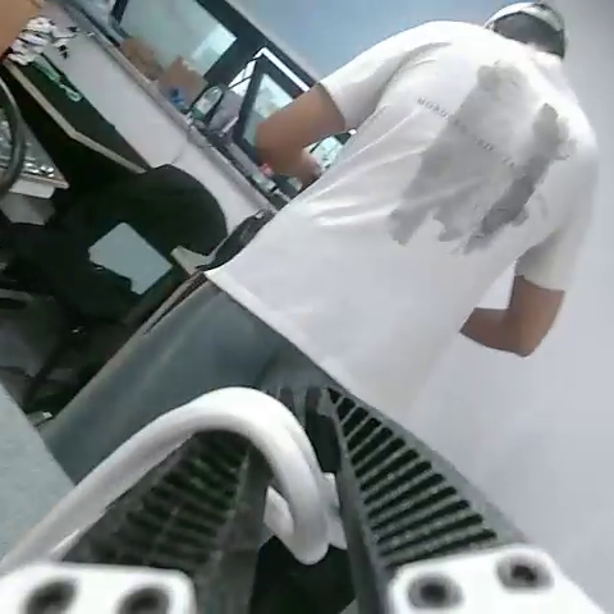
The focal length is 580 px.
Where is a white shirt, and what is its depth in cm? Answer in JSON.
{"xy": [462, 179], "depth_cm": 89.4}
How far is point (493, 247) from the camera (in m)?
0.930
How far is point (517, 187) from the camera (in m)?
0.904
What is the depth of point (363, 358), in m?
0.913
